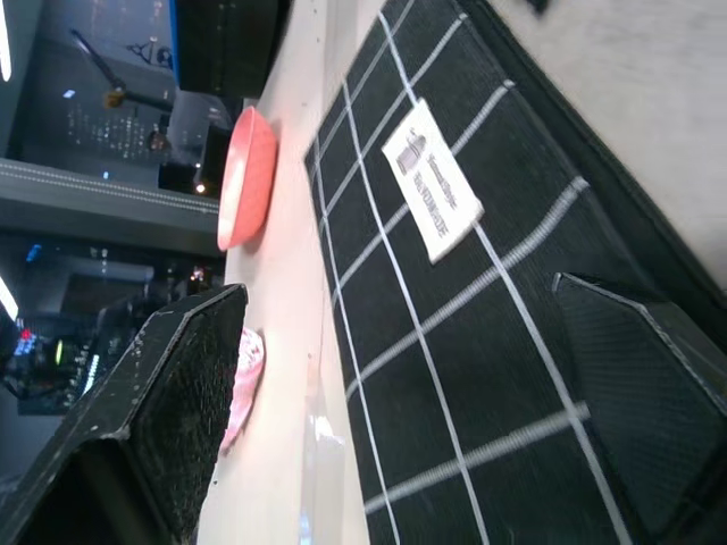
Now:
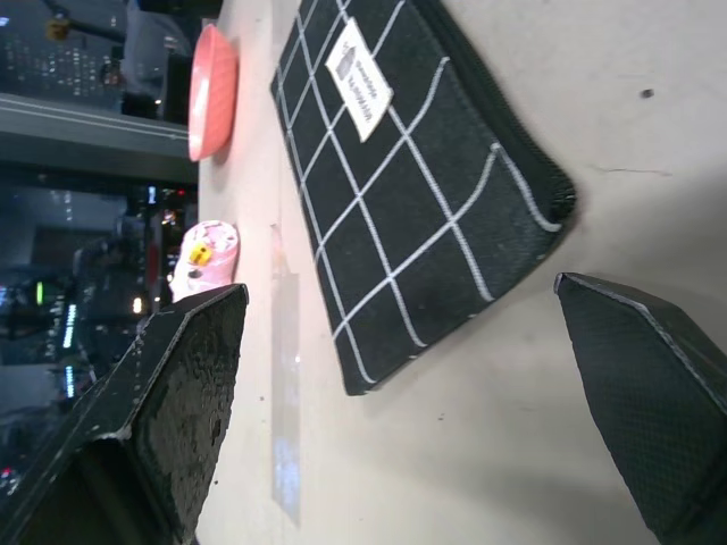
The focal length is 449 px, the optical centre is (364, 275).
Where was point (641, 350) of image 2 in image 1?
on the gripper
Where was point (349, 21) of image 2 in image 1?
[418, 102]
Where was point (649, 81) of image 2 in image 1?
out of view
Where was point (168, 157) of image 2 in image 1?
[199, 232]
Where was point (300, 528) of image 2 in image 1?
out of view
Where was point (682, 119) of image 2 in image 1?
out of view
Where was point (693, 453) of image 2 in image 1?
on the gripper
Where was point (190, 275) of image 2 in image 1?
hidden
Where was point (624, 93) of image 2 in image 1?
out of view
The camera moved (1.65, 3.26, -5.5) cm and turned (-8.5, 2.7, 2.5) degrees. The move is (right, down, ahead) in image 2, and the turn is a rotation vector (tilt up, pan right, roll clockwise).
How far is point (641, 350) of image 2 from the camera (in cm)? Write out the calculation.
Match in image 1: it moves with the camera, so can't triangulate
Estimated depth ≈ 7.1 cm
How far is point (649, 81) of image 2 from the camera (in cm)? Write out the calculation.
Match in image 1: out of view, so can't triangulate
Estimated depth ≈ 9.7 cm
